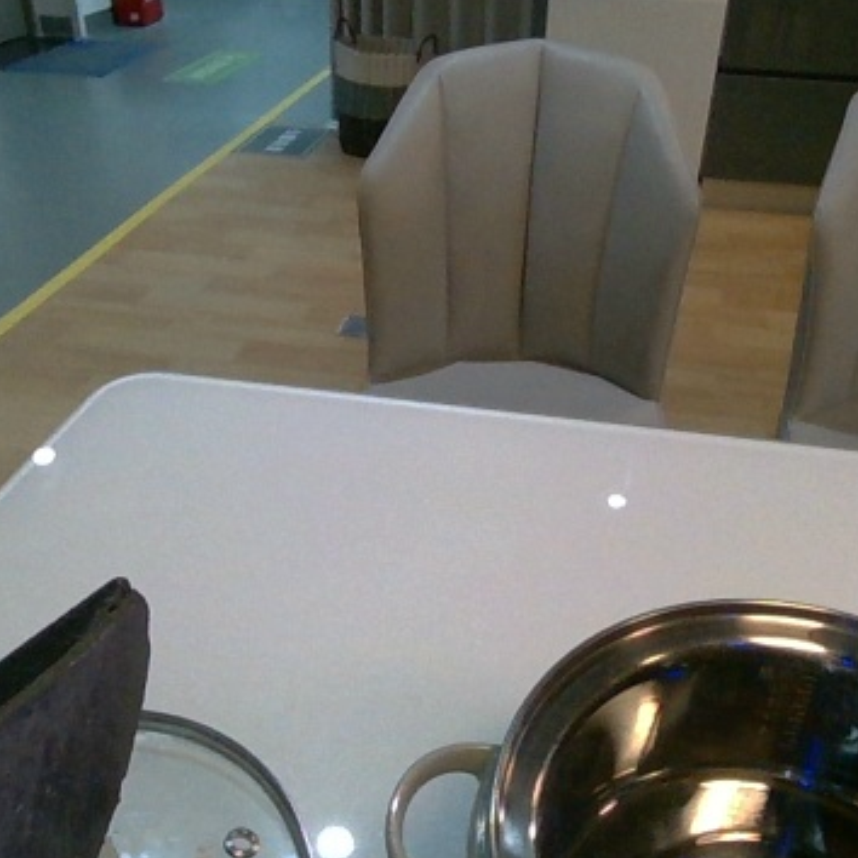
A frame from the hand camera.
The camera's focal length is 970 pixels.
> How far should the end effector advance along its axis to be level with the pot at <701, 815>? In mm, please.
197mm
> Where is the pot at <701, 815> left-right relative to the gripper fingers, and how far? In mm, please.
right by 98mm
